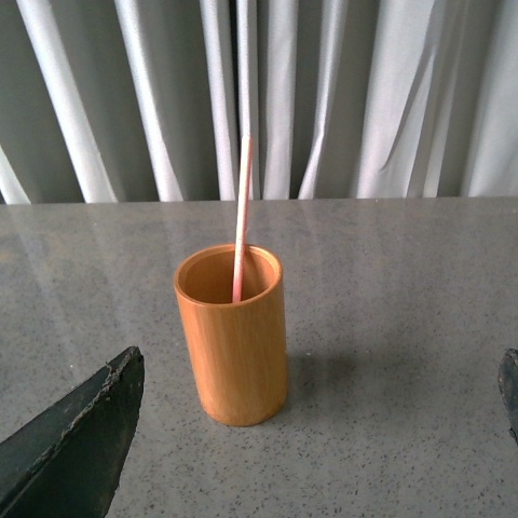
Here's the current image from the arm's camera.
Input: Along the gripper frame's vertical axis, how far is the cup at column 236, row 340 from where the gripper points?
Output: Shift 12.9 centimeters down.
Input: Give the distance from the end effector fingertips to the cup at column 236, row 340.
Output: Close to 21.0 centimeters.
